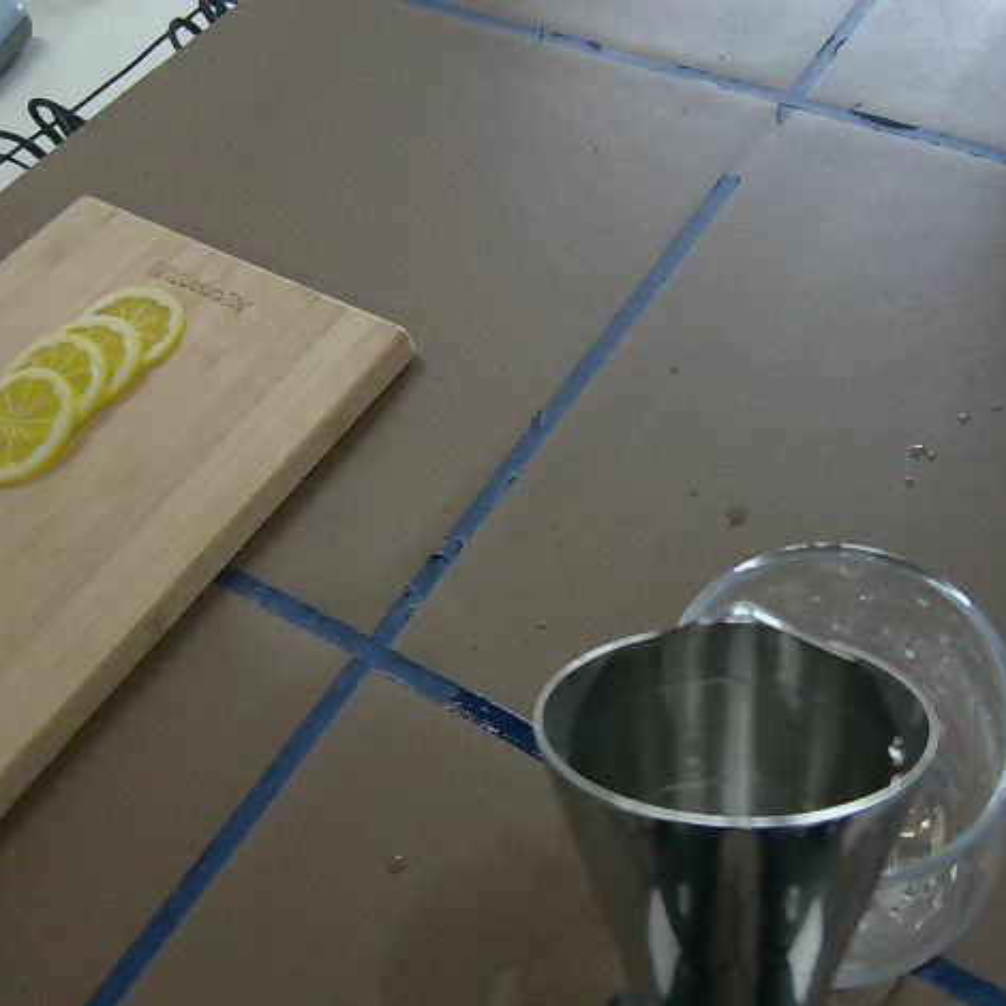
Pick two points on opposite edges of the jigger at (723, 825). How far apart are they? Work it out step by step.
True size ≈ 5.4 cm
Edges: (570, 825), (897, 825)
Size in pixels = 897 − 570 = 327 px
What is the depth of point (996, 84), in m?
0.563
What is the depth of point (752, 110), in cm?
57.1
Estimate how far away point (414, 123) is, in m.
0.595
